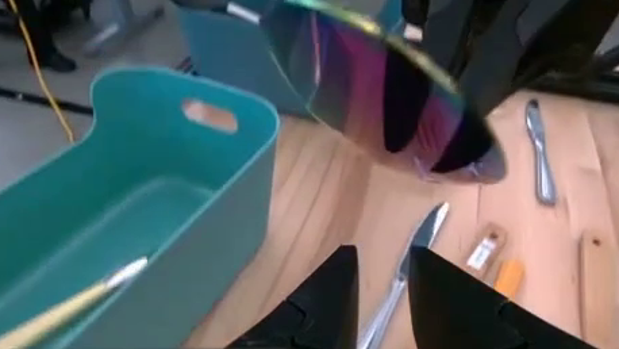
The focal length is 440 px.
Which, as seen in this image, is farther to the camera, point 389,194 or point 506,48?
point 389,194

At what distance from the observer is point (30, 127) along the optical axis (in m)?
2.04

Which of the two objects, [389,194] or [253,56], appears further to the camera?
[253,56]

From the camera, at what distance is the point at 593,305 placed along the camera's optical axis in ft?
1.10

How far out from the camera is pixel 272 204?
17.16 inches

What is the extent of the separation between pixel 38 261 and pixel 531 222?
44.4 centimetres

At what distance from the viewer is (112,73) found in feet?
1.27

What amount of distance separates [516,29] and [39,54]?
2.86 meters

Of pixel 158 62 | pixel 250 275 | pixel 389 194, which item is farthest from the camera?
pixel 158 62

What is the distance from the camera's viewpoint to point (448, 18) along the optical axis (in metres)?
0.13

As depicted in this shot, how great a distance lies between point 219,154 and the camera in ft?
1.34

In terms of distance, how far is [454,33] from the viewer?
0.12 m

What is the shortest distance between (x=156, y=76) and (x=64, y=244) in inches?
6.50

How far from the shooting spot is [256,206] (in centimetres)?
34.0

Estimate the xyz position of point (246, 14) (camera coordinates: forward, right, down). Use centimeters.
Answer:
(56.5, -7.8, -20.1)

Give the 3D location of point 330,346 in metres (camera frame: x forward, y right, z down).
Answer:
(0.060, 0.003, 0.024)

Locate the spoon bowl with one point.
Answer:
(381,88)

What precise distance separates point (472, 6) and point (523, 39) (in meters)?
0.02
